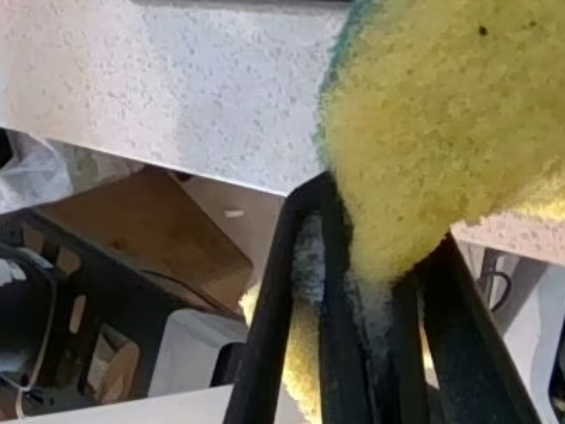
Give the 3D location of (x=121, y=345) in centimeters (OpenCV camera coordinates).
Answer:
(-11.6, 9.6, 64.9)

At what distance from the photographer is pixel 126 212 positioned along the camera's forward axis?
6.075ft

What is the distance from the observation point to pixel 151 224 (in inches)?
73.30

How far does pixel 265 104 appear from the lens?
0.487 metres

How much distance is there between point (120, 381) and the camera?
64.9cm

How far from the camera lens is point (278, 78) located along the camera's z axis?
0.475 m

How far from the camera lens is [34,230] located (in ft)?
2.390

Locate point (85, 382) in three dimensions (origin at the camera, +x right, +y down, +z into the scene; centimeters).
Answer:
(-14.8, 12.8, 67.6)

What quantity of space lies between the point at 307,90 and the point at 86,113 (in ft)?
0.662

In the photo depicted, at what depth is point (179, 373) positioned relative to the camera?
1.972 ft

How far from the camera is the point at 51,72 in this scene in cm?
62.3

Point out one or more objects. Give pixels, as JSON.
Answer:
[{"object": "bent yellow-and-green sponge", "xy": [551, 20]}]
